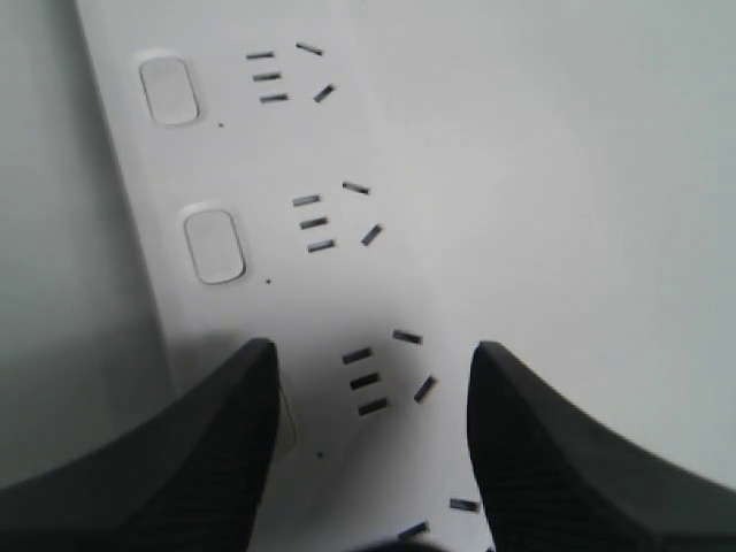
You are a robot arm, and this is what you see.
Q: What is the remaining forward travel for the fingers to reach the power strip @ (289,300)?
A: 2.6 cm.
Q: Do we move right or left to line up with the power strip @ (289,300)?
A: Left, as far as I can tell.
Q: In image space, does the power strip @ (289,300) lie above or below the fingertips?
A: In the 2D image, the power strip @ (289,300) is above the fingertips.
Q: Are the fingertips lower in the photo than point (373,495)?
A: No.
